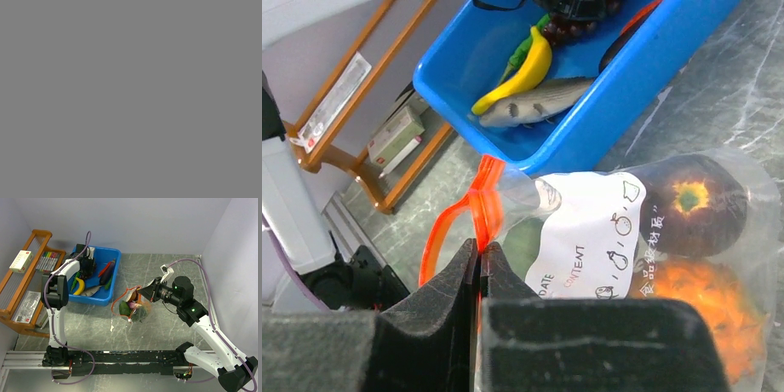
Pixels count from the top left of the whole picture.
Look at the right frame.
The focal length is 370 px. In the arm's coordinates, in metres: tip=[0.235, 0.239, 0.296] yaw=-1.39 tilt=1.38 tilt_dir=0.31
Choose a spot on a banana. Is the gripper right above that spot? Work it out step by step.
Banana: at (523, 71)
Going straight down, the gripper lands at: (654, 332)
Gap right in the picture ≈ -0.105 m
Gap up in the picture ≈ 0.366 m
Picture right, in the arm's axes = (cos(yaw), sin(yaw)) = (cos(-1.39), sin(-1.39)) = (0.180, -0.984)
Picture up, in the arm's axes = (-sin(yaw), cos(yaw)) = (0.984, 0.180)
Move = gap right × picture right + gap up × picture up = -0.105 × (0.180, -0.984) + 0.366 × (0.984, 0.180) = (0.341, 0.169) m
Target = tip + move = (0.235, 0.239) + (0.341, 0.169) = (0.576, 0.408) m
Length of the move = √(0.341² + 0.169²) = 0.381 m
Lined up (within 0.02 m)? 0.381 ≥ 0.02, so no
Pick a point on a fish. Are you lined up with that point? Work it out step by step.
Fish: at (546, 97)
Going straight down, the gripper lands at: (654, 332)
Gap right in the picture ≈ -0.075 m
Gap up in the picture ≈ 0.306 m
Picture right, in the arm's axes = (cos(yaw), sin(yaw)) = (cos(-1.39), sin(-1.39)) = (0.180, -0.984)
Picture up, in the arm's axes = (-sin(yaw), cos(yaw)) = (0.984, 0.180)
Move = gap right × picture right + gap up × picture up = -0.075 × (0.180, -0.984) + 0.306 × (0.984, 0.180) = (0.288, 0.129) m
Target = tip + move = (0.235, 0.239) + (0.288, 0.129) = (0.523, 0.368) m
Length of the move = √(0.288² + 0.129²) = 0.316 m
Lined up (within 0.02 m)? 0.316 ≥ 0.02, so no
